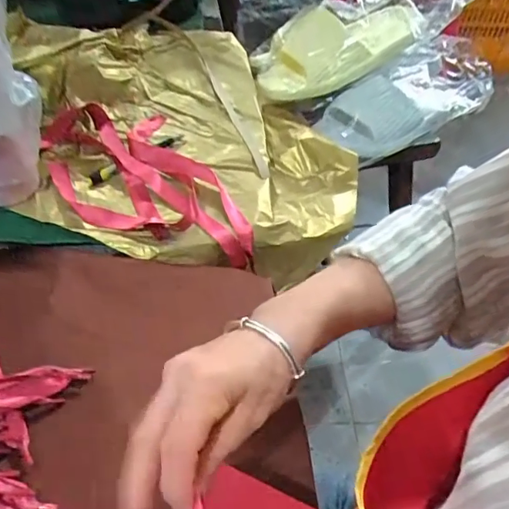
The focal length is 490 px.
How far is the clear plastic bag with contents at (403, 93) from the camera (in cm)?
71.4
